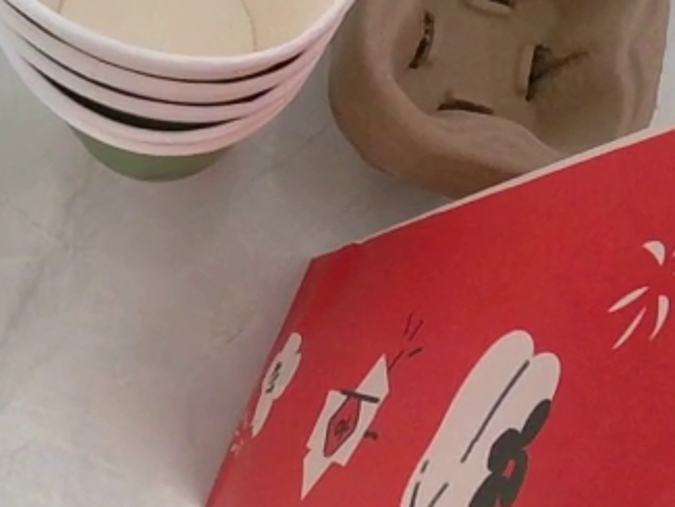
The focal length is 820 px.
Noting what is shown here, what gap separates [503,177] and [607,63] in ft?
0.191

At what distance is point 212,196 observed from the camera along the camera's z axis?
32.5 centimetres

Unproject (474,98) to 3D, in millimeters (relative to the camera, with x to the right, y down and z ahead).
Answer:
(50, -56, 303)

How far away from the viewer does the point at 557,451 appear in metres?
0.092

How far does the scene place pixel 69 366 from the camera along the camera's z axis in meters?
0.305

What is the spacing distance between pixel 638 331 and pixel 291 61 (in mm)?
105

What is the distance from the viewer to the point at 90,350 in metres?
0.307

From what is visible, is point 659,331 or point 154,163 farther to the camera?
point 154,163

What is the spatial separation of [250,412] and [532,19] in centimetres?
18.1

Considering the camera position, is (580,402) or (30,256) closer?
(580,402)

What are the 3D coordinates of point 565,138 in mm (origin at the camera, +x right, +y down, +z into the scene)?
(80, -40, 289)

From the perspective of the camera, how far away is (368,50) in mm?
255

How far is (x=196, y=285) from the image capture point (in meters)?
0.319

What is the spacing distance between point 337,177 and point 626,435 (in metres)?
0.263

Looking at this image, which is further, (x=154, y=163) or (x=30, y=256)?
(x=30, y=256)

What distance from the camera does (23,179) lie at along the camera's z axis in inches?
12.18

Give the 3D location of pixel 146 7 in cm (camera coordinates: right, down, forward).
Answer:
(-5.8, -7.5, 25.8)

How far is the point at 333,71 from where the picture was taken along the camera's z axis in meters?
0.282

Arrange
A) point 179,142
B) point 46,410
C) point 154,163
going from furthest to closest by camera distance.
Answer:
1. point 46,410
2. point 154,163
3. point 179,142

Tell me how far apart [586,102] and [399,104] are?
7.6 centimetres

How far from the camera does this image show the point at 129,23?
10.10 inches

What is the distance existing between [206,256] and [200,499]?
9.4cm

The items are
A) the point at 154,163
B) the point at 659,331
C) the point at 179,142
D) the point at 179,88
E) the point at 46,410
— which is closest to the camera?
the point at 659,331
